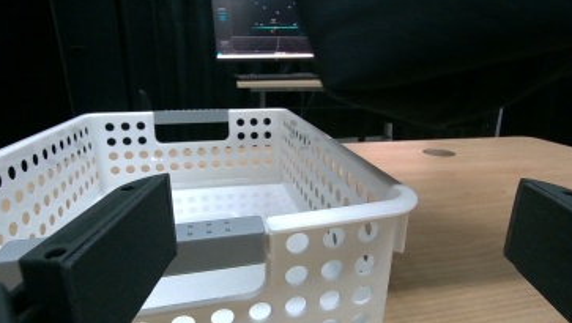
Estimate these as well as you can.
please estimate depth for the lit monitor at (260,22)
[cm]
It's roughly 175.4 cm from the lens.
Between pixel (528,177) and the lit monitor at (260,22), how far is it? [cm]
Just about 159.4 cm.
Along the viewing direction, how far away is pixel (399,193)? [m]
It's about 0.143 m away.
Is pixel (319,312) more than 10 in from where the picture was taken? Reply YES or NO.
NO
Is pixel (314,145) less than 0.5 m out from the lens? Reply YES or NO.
YES
